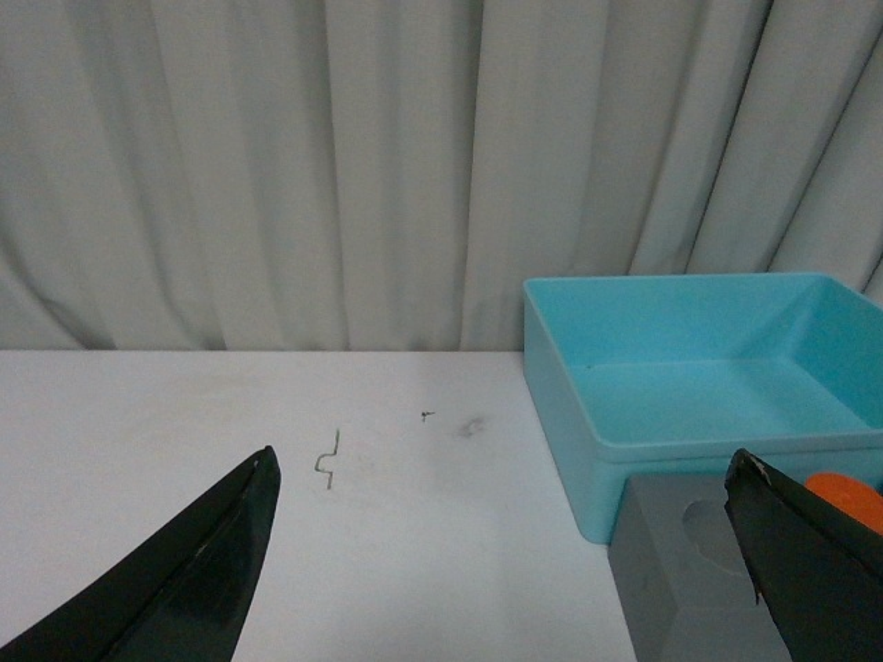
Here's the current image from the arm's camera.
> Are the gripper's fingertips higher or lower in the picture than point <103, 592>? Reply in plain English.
The gripper's fingertips are higher in the picture.
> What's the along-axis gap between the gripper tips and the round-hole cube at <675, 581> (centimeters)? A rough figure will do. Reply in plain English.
Along the tool axis, the round-hole cube at <675, 581> sits beyond the tool tip by 10 centimeters.
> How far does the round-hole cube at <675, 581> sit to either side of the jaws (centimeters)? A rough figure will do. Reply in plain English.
The left-right offset of the round-hole cube at <675, 581> with respect to the end effector is 11 centimeters to the right.
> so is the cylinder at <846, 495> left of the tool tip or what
No.
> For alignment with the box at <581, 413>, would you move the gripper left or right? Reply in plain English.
From the hand's current position, the box at <581, 413> is to the right.
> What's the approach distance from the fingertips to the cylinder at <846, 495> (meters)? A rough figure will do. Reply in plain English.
Projected onto the approach axis, the distance from the fingertips to the cylinder at <846, 495> comes to 0.16 meters.
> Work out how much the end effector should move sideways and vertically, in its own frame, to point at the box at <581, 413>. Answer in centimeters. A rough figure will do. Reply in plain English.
To line the gripper up with the box at <581, 413> in its own frame, it should move 8 centimeters to the right and 16 centimeters down.
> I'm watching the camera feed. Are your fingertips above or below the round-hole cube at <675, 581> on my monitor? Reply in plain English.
In the frame, the fingertips are above the round-hole cube at <675, 581>.
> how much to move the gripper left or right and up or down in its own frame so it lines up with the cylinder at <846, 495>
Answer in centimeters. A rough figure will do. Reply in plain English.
To center the cylinder at <846, 495> on the tool axis, the gripper moves 24 centimeters to the right and 18 centimeters down.
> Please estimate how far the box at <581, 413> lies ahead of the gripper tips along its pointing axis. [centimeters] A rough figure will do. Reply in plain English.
The along-axis distance from the fingertips to the box at <581, 413> works out to 21 centimeters.
